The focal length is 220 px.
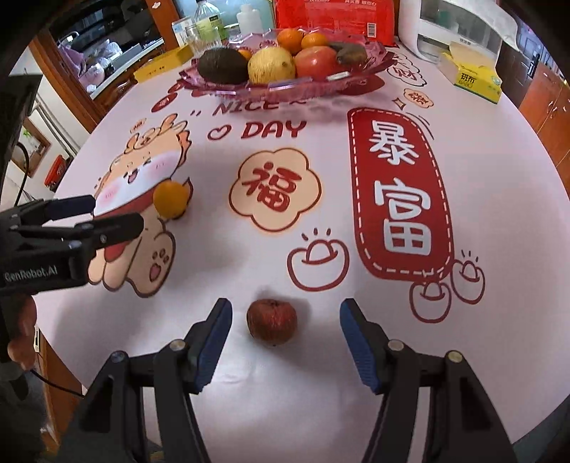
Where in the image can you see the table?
[499,199]

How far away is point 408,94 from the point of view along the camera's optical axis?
22.7cm

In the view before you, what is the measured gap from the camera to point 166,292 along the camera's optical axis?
0.161 metres

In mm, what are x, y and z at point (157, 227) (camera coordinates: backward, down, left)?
(-186, -17, 126)

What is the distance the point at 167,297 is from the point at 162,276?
0.065ft

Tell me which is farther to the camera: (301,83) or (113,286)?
(113,286)

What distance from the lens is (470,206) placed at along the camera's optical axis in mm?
154

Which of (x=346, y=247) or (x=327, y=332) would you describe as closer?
(x=327, y=332)

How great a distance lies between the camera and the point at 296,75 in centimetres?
20.2

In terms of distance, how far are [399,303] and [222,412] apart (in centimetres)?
15.3

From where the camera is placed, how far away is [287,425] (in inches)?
4.48

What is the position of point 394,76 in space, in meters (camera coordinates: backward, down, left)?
(-0.252, -0.290, -0.187)

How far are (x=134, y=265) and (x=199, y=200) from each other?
92mm

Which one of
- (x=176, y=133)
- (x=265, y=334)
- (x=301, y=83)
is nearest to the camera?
(x=265, y=334)

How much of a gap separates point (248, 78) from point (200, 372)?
1.013ft

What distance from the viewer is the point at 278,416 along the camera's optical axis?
117 millimetres

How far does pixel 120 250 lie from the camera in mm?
184

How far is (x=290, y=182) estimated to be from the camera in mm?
184
